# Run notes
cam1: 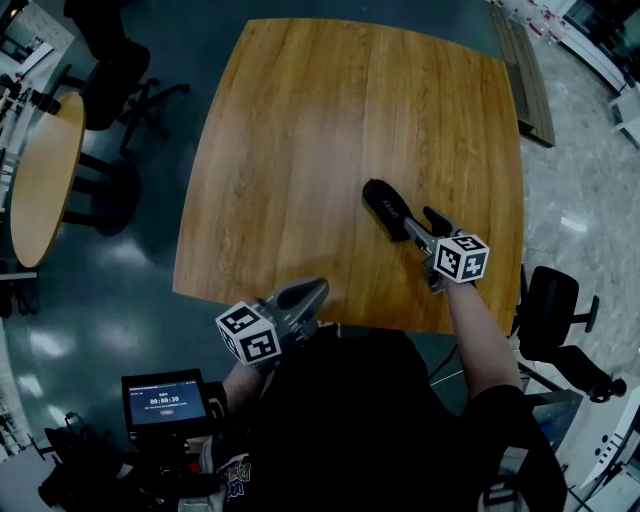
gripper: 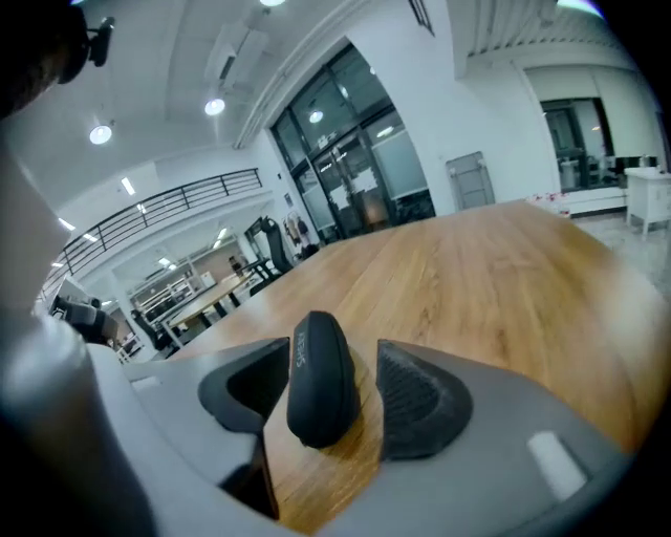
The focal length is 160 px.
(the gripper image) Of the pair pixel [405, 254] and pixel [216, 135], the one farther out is pixel [216, 135].
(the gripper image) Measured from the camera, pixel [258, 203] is 431 centimeters away.
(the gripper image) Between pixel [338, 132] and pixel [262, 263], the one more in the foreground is pixel [262, 263].
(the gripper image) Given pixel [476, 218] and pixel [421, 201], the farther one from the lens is pixel [421, 201].
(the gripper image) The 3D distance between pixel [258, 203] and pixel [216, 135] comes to 227 centimeters.
